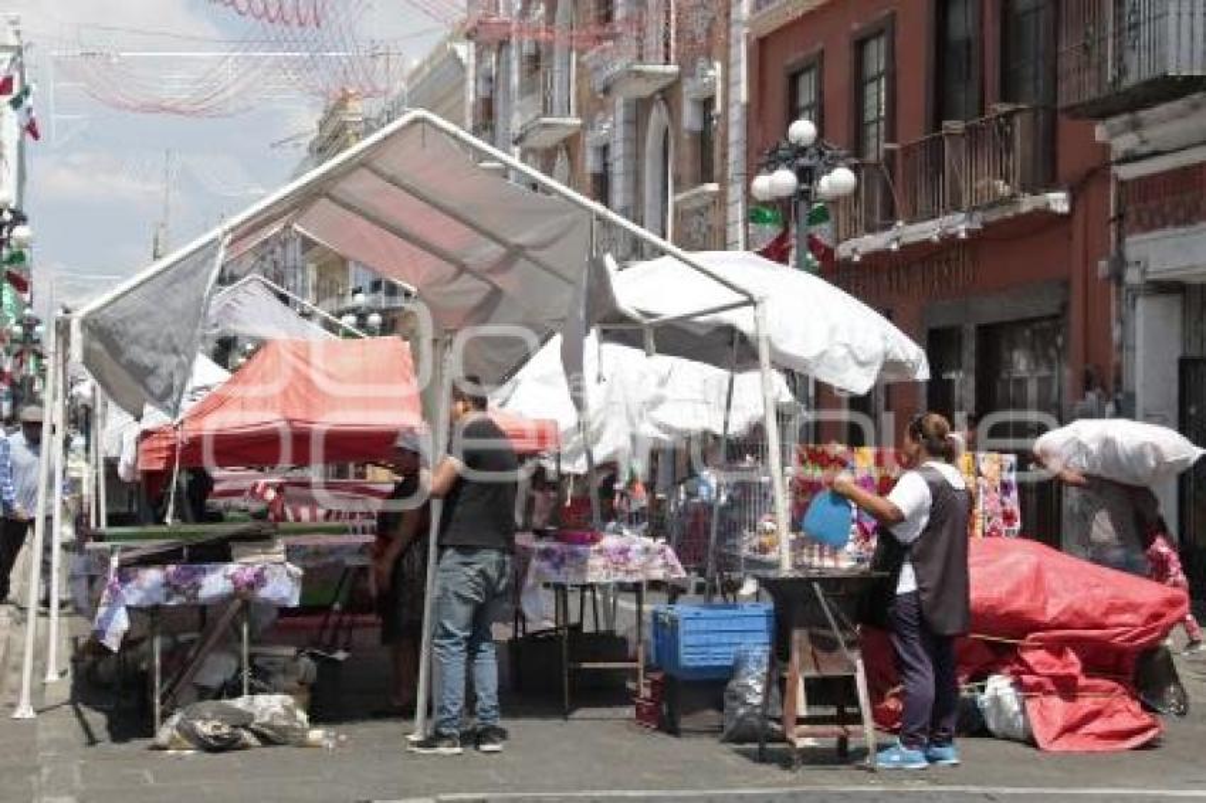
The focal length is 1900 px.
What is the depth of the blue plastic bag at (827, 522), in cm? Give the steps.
Endpoints: (805, 509), (852, 532)
Physical size ≈ 28.0 cm
Apparent size = √((852 − 805)² + (532 − 509)²) = 52 px
Depth = focal length × physical size / apparent size = 1900 × 28.0 / 52 = 1023.1 cm
